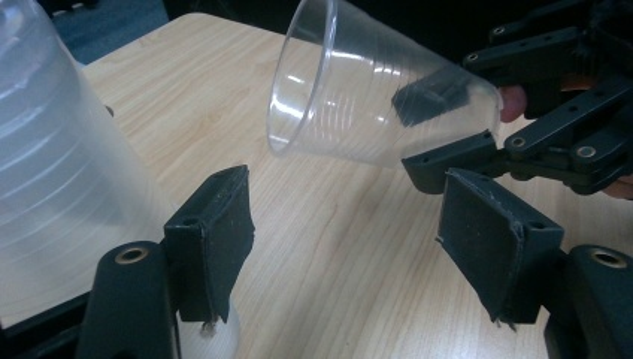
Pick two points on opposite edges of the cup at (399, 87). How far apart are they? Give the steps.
Physical size ≈ 10.5 cm
Endpoints: (275, 74), (499, 98)
Size in pixels = √((499 − 275)² + (98 − 74)²) = 225 px
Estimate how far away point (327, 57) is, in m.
0.108
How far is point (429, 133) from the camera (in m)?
0.141
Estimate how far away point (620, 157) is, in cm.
11.3
